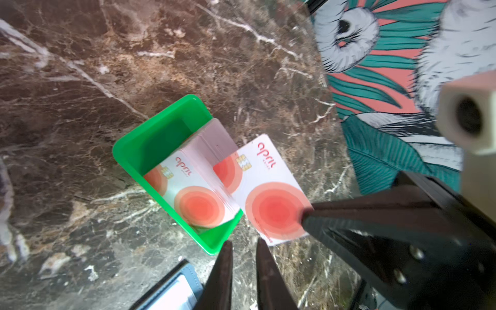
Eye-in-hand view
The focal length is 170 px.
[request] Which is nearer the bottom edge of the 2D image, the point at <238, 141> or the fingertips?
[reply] the fingertips
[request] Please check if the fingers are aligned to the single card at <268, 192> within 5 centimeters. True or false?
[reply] true
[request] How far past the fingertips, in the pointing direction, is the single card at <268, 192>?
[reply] 3.4 centimeters
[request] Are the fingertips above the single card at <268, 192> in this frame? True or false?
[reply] false
